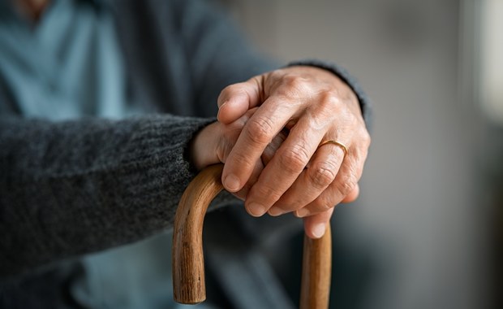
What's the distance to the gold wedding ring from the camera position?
approximately 21.7 inches
